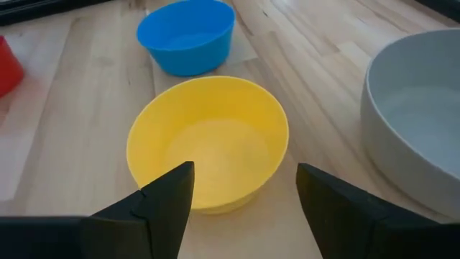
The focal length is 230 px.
* **jaw tip to the red bowl seen at 11,71 distance:** 377mm
* **pre-approach TCP alignment for the blue bowl seen at 184,32:** Left 72mm; up 71mm
* **wrist image vertical delta from the gripper's centerline to the grey bowl seen at 411,93:** Up 13mm
* **end effector to the blue bowl seen at 184,32 axial:** 257mm
* **fingertip-to-yellow bowl seen at 213,123 distance:** 122mm
* **end effector lateral offset to the grey bowl seen at 411,93:** Right 162mm
